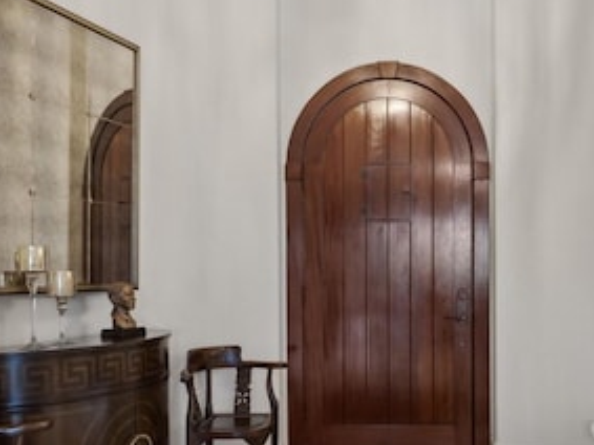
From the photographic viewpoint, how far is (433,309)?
3.77 meters

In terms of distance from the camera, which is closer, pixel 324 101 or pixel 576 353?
pixel 576 353

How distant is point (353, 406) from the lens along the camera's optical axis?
384 centimetres

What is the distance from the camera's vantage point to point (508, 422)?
3519 mm

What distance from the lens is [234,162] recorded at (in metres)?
3.85

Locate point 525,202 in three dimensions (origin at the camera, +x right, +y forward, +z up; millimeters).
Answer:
(1462, 3589, 126)

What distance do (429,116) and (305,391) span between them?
199 centimetres

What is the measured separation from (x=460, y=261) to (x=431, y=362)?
69cm

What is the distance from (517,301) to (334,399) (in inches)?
53.9

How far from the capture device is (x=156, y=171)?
141 inches

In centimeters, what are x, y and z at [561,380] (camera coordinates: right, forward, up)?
(163, 334, -97)

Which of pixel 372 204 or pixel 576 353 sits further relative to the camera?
pixel 372 204

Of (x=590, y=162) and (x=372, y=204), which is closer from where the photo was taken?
(x=590, y=162)

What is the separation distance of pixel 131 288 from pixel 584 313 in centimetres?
251

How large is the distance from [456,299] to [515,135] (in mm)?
1116

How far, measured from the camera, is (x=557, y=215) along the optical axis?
11.3 ft

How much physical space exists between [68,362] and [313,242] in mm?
1830

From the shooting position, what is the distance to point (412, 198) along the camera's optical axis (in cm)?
385

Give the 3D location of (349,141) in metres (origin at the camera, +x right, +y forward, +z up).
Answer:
(0.37, 3.96, 0.52)

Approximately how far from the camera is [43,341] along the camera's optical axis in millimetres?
2867

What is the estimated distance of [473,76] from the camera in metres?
3.84
